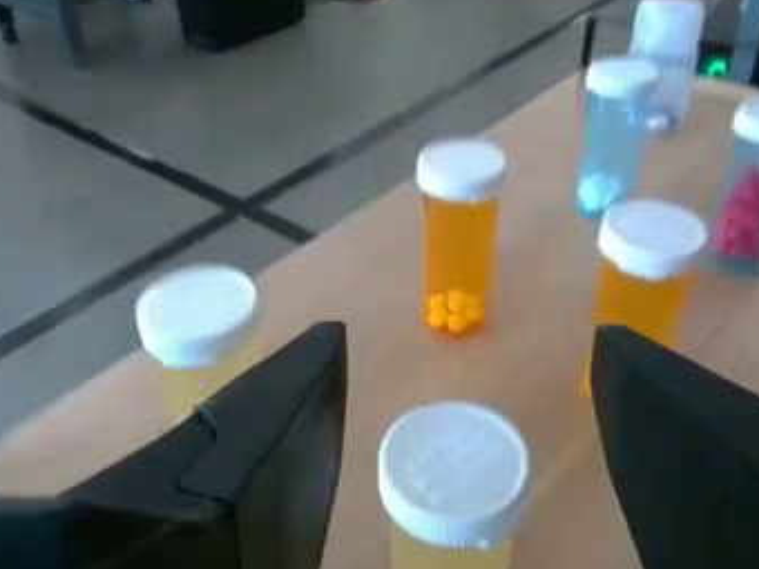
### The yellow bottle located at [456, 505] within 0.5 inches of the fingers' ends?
No.

